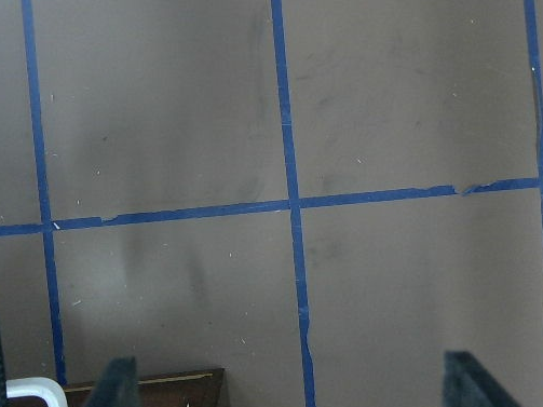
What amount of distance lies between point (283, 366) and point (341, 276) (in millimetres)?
104

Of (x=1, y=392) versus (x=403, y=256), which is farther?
(x=403, y=256)

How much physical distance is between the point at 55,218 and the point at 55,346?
126mm

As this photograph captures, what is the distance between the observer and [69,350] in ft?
1.610

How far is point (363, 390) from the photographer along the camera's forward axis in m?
0.496

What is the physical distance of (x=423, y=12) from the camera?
472mm

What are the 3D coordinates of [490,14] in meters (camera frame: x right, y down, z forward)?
(0.206, -0.178, 0.473)

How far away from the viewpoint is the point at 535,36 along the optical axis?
1.557ft

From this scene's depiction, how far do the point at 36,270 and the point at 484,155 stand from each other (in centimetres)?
44.6

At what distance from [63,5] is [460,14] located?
1.242 feet

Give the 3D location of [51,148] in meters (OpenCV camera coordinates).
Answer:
(-0.214, -0.053, 0.477)

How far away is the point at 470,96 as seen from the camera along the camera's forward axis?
47.8 centimetres

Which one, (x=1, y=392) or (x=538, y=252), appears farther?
(x=538, y=252)

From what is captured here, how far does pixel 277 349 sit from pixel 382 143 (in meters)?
0.223

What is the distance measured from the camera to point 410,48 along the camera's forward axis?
47.4 centimetres

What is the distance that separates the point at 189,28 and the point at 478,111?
286mm

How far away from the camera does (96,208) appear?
0.481 m

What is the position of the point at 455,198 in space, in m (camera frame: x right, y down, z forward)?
(0.174, -0.005, 0.485)

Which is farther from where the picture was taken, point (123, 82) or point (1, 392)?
point (123, 82)

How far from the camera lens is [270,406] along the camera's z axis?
49.6cm

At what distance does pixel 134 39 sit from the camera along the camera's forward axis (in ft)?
1.543
